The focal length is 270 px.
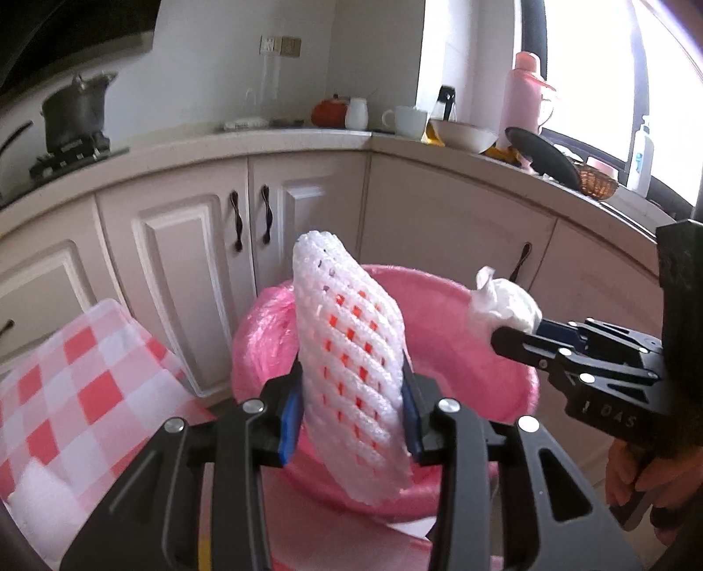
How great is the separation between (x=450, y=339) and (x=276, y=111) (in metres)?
1.046

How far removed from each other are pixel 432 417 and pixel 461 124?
488 mm

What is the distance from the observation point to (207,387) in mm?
634

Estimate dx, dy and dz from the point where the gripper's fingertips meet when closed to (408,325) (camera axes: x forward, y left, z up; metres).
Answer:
(0.192, -0.072, -0.009)

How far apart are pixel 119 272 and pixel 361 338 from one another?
50.4cm

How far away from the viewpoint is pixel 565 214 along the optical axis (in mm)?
298

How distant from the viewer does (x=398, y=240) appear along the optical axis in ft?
2.028

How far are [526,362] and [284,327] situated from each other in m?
0.197

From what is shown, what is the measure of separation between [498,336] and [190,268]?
51.9 centimetres

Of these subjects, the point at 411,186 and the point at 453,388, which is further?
the point at 411,186

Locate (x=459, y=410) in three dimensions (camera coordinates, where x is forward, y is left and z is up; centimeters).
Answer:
(7.4, -3.4, -3.8)

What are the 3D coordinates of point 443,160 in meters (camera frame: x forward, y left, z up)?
(0.439, -0.171, 0.237)

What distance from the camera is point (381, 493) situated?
84 millimetres

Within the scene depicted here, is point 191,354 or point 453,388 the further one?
point 191,354

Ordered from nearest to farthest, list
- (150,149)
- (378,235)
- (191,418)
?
(191,418) → (150,149) → (378,235)

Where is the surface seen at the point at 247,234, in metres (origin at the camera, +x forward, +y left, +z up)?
(0.512, 0.207, 0.109)

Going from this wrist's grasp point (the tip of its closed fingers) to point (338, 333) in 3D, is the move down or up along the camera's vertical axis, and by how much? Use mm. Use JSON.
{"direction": "up", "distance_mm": 19}

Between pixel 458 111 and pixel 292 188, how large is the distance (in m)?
0.736

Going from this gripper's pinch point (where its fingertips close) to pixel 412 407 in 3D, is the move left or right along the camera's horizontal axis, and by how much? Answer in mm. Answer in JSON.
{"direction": "right", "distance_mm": 20}

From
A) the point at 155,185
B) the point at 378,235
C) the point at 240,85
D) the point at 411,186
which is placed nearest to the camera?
the point at 155,185

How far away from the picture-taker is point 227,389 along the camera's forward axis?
686 mm

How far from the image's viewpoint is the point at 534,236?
36.3 centimetres

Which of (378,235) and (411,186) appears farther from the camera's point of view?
(378,235)

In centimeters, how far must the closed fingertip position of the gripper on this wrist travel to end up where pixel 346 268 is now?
4.6

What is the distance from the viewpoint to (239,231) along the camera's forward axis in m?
0.491

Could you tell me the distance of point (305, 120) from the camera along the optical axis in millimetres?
970

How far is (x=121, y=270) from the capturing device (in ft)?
1.193
